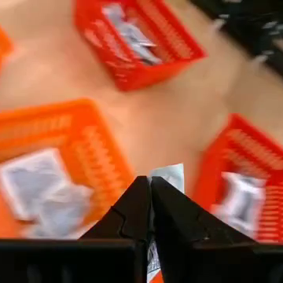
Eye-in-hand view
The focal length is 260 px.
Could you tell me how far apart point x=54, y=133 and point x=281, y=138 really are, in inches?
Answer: Around 14.7 in.
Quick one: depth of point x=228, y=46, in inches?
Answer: 20.0 in, roughly.
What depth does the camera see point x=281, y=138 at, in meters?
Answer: I'd say 0.432 m.
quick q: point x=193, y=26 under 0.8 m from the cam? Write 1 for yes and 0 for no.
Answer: 1
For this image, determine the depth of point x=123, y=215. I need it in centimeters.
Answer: 7.1 cm from the camera.
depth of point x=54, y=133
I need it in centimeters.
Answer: Maybe 20.8 cm.
